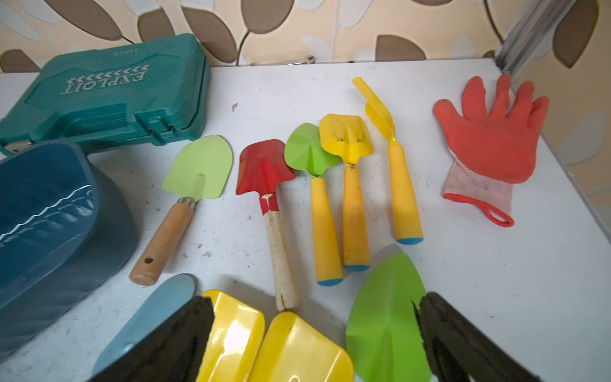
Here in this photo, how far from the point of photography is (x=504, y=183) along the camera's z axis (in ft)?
0.80

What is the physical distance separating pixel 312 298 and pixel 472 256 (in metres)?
0.17

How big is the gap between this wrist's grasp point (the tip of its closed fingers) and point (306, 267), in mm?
129

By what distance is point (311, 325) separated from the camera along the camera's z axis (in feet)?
0.65

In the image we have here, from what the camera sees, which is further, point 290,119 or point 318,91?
point 318,91

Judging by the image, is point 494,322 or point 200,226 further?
point 200,226

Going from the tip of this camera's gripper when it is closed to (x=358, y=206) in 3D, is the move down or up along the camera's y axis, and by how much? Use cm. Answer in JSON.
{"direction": "up", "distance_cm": 3.1}

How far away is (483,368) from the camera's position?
60 mm

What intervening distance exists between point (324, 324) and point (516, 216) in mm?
232

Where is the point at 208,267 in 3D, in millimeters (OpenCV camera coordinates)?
(-108, 80, 226)

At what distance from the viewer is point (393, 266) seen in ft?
0.66

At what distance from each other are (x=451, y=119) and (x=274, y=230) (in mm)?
268

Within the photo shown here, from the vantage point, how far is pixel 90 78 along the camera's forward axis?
0.32 meters

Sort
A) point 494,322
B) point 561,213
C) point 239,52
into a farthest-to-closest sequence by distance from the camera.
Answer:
1. point 239,52
2. point 561,213
3. point 494,322

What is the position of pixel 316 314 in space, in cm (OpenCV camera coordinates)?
(0.6, 11.2, 20.2)

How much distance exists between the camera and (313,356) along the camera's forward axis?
0.570 ft

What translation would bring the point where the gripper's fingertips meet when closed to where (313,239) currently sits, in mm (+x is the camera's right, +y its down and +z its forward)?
(3, -1, 123)

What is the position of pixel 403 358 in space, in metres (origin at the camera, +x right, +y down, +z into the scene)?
(0.077, 0.132, 0.176)

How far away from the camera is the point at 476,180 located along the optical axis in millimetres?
250

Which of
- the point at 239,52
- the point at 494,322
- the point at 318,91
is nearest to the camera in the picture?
the point at 494,322

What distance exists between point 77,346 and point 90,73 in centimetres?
34.1

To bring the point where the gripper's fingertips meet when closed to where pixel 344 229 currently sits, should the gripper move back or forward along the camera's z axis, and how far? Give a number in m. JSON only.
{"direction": "forward", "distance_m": 0.123}

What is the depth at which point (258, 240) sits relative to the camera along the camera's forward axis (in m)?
0.24

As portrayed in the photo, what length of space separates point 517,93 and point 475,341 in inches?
14.50

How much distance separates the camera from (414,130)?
11.95 inches

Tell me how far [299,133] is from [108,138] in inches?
9.93

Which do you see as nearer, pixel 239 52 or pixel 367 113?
pixel 367 113
